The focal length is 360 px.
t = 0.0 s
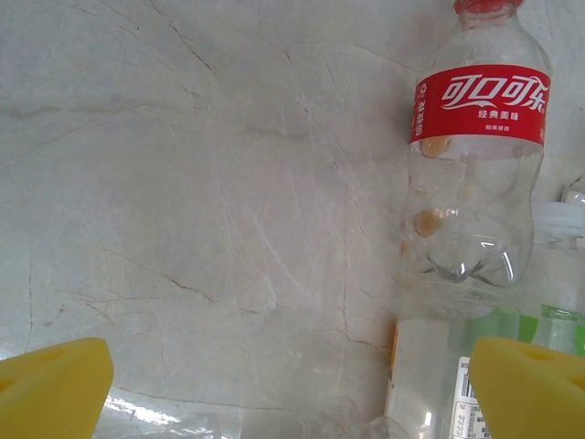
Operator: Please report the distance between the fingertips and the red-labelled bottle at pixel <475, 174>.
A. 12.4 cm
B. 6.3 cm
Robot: A.
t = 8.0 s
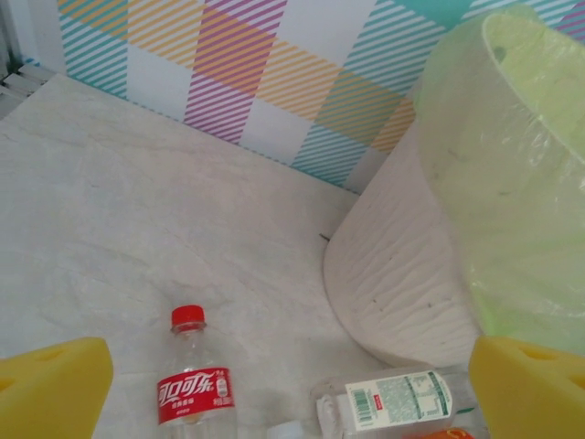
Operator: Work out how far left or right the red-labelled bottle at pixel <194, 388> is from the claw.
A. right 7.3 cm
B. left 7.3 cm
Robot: B.
